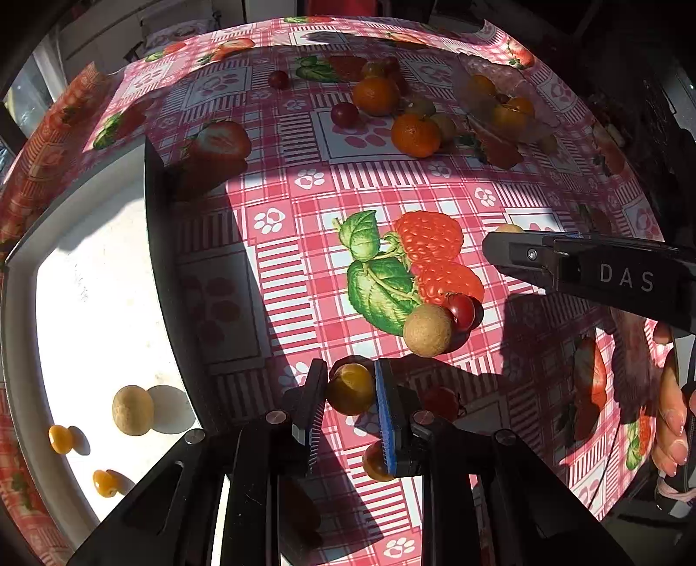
What is the distance between the camera and the longan located at 133,409? Reply in plain English. The longan located at 133,409 sits 91mm from the camera.
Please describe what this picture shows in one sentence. A black gripper holds a small yellowish round fruit over a table with a red and white strawberry-patterned cloth, with more small fruits scattered about and a white tray on the left.
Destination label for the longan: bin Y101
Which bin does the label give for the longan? The label gives bin Y101 for the longan.
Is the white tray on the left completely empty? No, it holds a few small fruits.
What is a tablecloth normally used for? It is used to cover and protect a table, and to decorate it.
